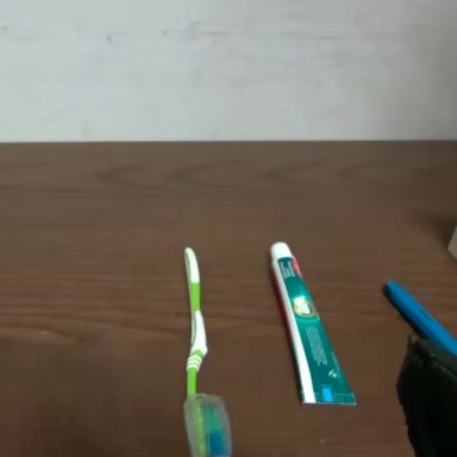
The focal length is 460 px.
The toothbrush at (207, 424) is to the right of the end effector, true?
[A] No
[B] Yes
B
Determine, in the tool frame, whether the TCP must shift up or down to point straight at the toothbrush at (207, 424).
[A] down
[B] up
A
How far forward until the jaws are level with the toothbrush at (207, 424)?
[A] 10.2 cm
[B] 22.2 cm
A
